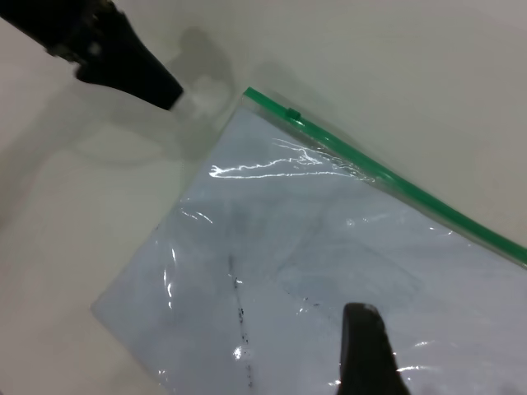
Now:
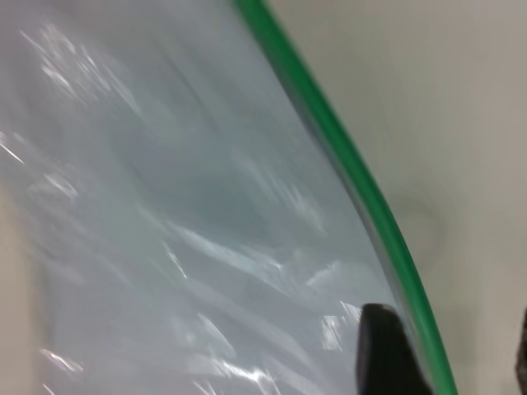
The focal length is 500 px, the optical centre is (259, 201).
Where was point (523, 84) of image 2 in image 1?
out of view
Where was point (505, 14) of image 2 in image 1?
out of view
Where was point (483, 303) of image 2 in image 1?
out of view
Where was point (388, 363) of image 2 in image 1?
on the gripper
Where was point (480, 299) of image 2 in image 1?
out of view
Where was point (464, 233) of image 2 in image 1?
out of view
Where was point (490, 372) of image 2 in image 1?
out of view
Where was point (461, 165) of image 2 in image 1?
out of view
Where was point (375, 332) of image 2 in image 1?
on the gripper
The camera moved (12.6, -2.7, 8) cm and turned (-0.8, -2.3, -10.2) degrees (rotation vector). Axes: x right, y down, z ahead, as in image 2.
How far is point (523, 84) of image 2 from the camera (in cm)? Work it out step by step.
Same point in image 1: out of view, so can't triangulate
Depth by eye ≈ 23.6 cm
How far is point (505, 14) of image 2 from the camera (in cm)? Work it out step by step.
Same point in image 1: out of view, so can't triangulate
Depth by eye ≈ 24.0 cm
